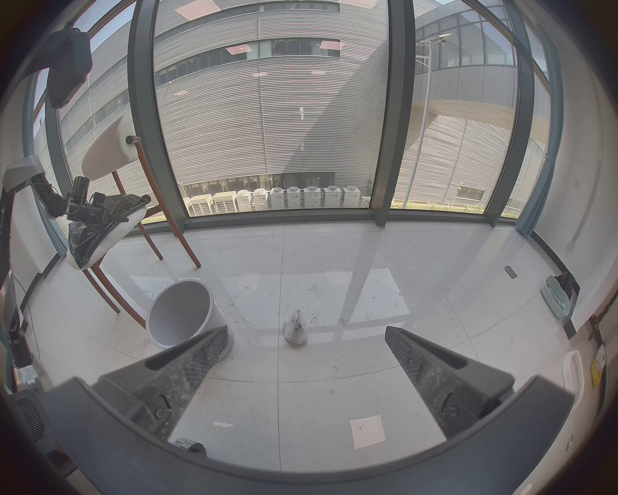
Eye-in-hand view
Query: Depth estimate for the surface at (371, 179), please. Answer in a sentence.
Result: From the lens, the surface at (371, 179) is about 106.4 cm away.
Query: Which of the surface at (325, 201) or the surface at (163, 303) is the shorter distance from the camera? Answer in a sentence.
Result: Checking the surface at (325, 201) against the surface at (163, 303), the one with less depth is the surface at (163, 303).
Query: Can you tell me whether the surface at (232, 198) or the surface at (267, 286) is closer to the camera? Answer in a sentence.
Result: Of the surface at (232, 198) and the surface at (267, 286), the lower depth value goes to the surface at (267, 286).
